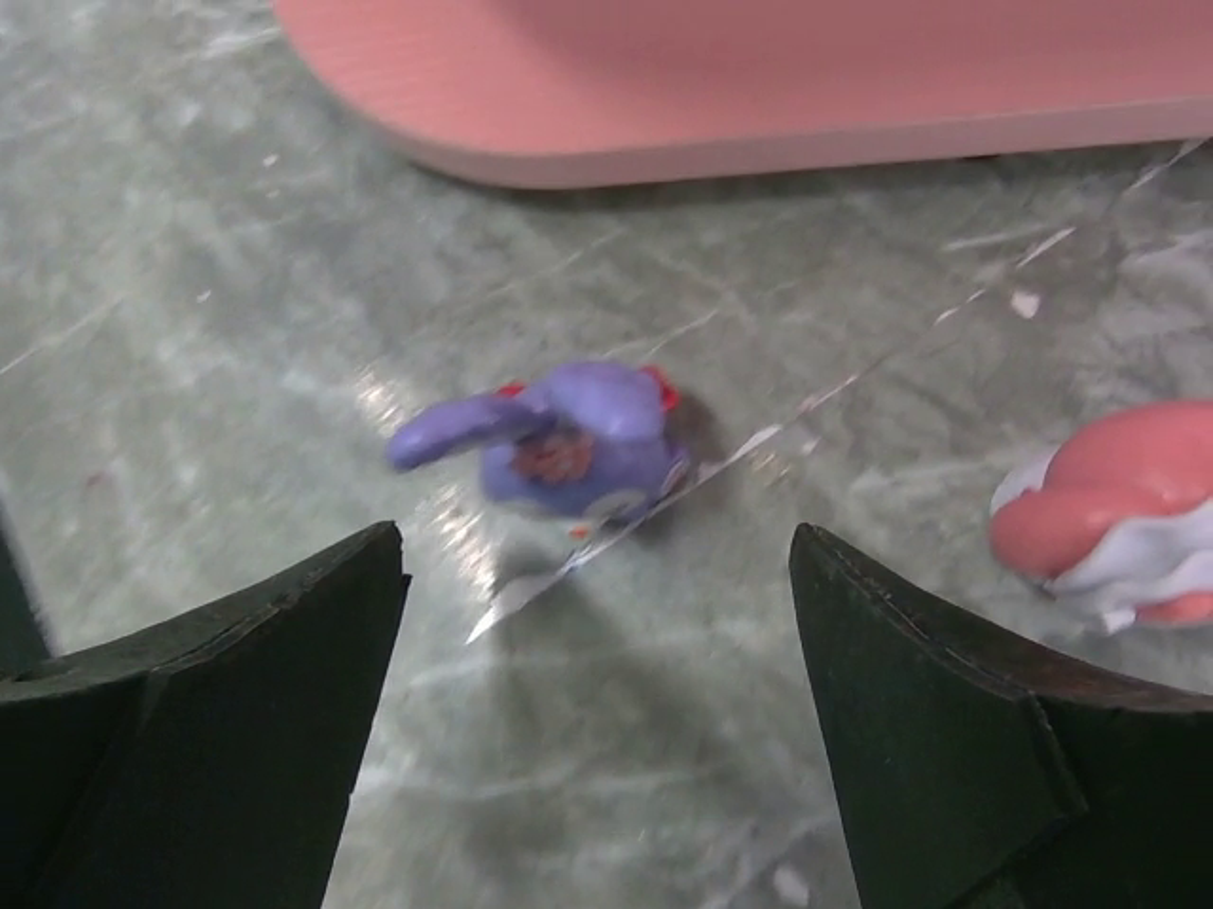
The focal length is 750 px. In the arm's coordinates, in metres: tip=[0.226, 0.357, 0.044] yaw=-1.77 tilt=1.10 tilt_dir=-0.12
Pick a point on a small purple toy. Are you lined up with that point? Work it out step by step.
Small purple toy: pixel (560, 445)
Where the gripper would land if lowered vertically: (621, 555)
Gap right in the image ≈ 0.000 m
Gap up in the image ≈ 0.013 m
Image right, in the arm's axes = (cos(yaw), sin(yaw)) = (cos(-1.77), sin(-1.77)) = (-0.198, -0.980)
Image up, in the arm's axes = (-sin(yaw), cos(yaw)) = (0.980, -0.198)
Move = gap right * image right + gap up * image up = 0.000 * (-0.198, -0.980) + 0.013 * (0.980, -0.198) = (0.013, -0.003) m
Goal = tip + move = (0.226, 0.357) + (0.013, -0.003) = (0.239, 0.354) m
Distance to move = sqrt(0.013^2 + (-0.003)^2) = 0.013 m
Lined up (within 0.02 m)? 0.013 < 0.02, so yes
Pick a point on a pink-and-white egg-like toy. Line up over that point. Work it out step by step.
Pink-and-white egg-like toy: pixel (1119, 514)
Where the gripper would land if lowered vertically: (621, 555)
Gap right in the image ≈ 0.089 m
Gap up in the image ≈ 0.001 m
Image right, in the arm's axes = (cos(yaw), sin(yaw)) = (cos(-1.77), sin(-1.77)) = (-0.198, -0.980)
Image up, in the arm's axes = (-sin(yaw), cos(yaw)) = (0.980, -0.198)
Move = gap right * image right + gap up * image up = 0.089 * (-0.198, -0.980) + 0.001 * (0.980, -0.198) = (-0.017, -0.087) m
Goal = tip + move = (0.226, 0.357) + (-0.017, -0.087) = (0.209, 0.270) m
Distance to move = sqrt((-0.017)^2 + (-0.087)^2) = 0.089 m
Lined up already (within 0.02 m)? 0.089 >= 0.02, so no
